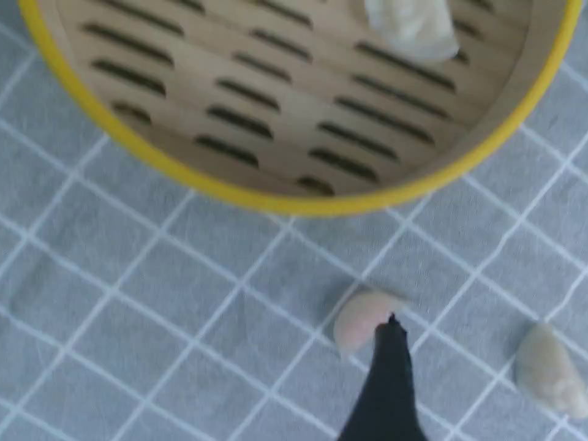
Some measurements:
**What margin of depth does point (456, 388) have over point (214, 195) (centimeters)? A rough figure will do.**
8

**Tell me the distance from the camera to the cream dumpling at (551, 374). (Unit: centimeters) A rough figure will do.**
28

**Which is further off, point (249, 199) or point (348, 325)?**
point (348, 325)

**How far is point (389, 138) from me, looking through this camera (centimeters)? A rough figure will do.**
25

